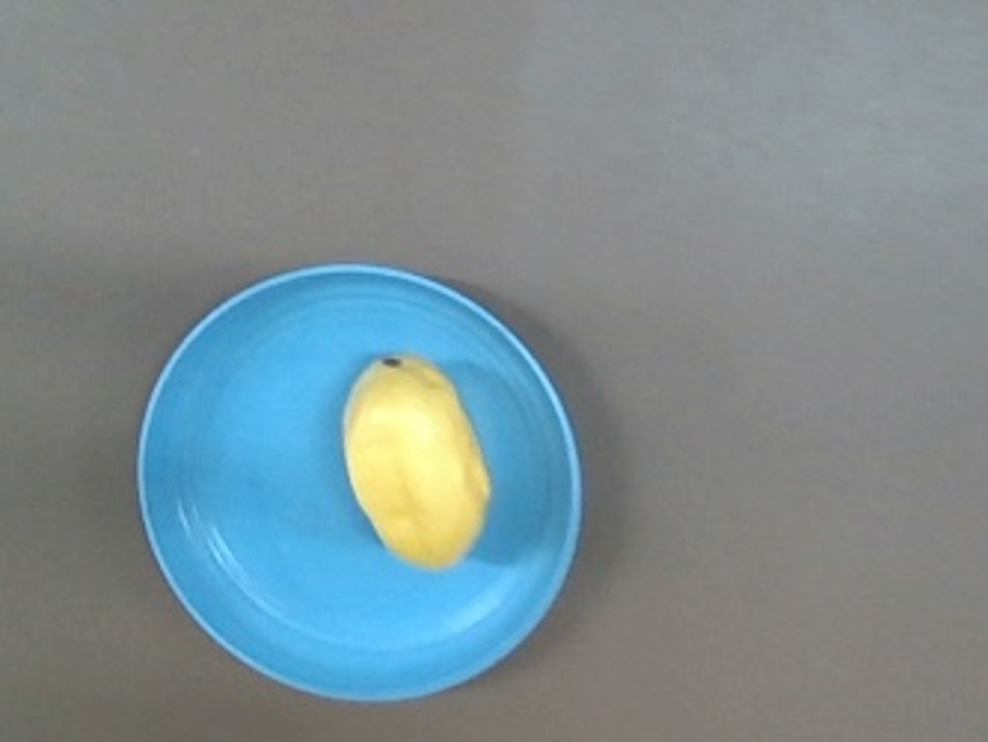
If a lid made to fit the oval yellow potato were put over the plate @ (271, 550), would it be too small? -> yes
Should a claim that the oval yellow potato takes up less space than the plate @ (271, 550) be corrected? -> no
